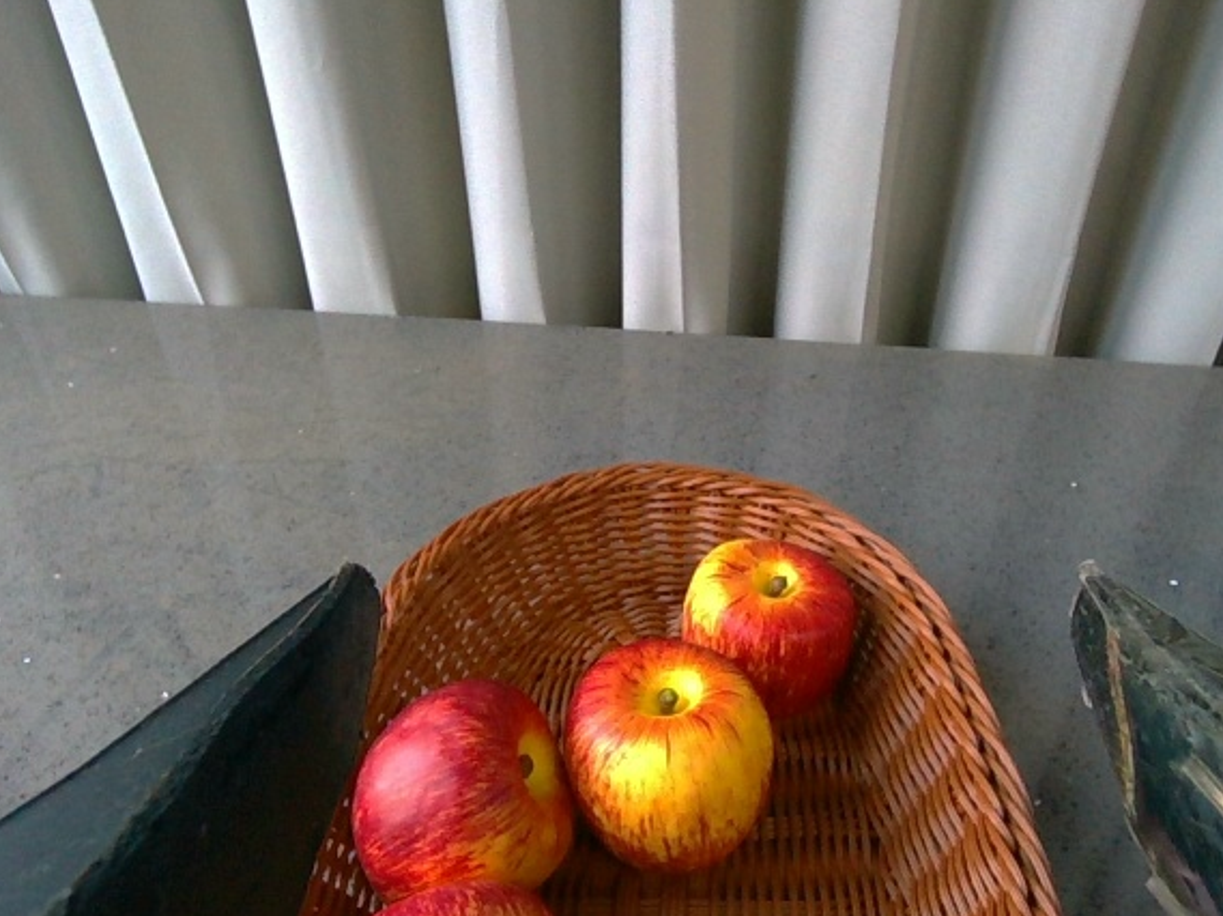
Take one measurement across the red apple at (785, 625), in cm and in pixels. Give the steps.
Real size ≈ 7.2 cm
Edge pixels: (707, 554), (839, 674)
Size in pixels = √((839 − 707)² + (674 − 554)²) = 178 px
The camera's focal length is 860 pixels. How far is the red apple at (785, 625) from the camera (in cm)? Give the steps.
Distance from the camera = focal length × real size ÷ size in pixels = 860 × 7.2 ÷ 178 = 34.8 cm
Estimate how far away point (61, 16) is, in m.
0.602
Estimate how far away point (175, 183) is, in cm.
66.9
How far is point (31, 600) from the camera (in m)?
0.449
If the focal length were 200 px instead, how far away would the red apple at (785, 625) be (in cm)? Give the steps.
Distance from the camera = focal length × real size ÷ size in pixels = 200 × 7.2 ÷ 178 = 8.1 cm
